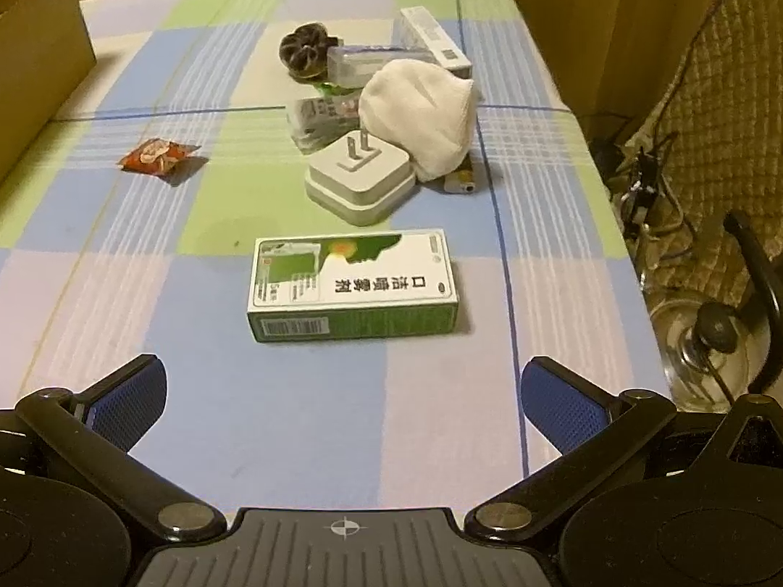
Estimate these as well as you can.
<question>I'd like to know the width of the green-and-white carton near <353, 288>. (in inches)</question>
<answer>Best guess: 2.5 in.</answer>
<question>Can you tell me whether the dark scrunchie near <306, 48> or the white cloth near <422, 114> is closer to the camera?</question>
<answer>Should be the white cloth.</answer>
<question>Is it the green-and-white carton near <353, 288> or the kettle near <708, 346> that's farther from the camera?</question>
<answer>That would be the kettle.</answer>
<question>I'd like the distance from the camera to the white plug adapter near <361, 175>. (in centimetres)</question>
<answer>Its depth is about 38.3 cm.</answer>
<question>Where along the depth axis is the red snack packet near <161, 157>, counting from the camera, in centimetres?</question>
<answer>I'd estimate 42.9 cm.</answer>
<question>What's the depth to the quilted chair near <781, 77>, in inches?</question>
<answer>Its depth is about 22.2 in.</answer>
